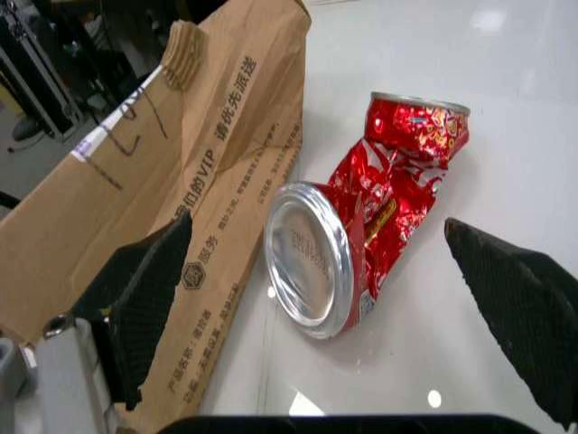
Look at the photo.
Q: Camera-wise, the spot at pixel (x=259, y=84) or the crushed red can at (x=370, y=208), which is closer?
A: The crushed red can at (x=370, y=208).
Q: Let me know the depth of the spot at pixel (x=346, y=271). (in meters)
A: About 0.118 meters from the camera.
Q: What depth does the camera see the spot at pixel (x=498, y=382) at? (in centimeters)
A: 11.7 centimeters, roughly.
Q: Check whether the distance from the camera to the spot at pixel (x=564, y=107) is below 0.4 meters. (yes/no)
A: Yes.
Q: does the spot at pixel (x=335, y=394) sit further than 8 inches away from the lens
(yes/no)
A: No.
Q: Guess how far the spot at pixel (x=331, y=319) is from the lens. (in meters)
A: About 0.124 meters from the camera.
